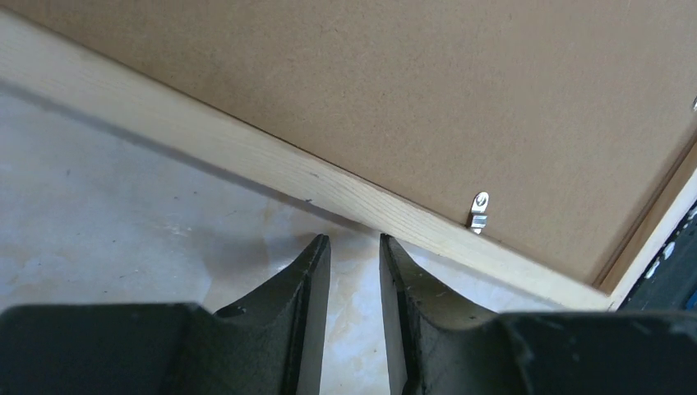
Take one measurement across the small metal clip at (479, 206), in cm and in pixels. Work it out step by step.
True size ≈ 2.0 cm
Edges: (474, 232), (483, 191)
Size in the image = √((483 - 474)² + (232 - 191)²) = 42 px
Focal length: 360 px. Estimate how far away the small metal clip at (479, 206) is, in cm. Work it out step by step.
Depth = focal length × true size / size in the image = 360 × 2.0 / 42 = 17.1 cm
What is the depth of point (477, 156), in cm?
15.6
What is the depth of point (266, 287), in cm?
9.0
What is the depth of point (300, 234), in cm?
14.8
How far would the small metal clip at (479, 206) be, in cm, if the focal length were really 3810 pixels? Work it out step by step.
Depth = focal length × true size / size in the image = 3810 × 2.0 / 42 = 181.4 cm
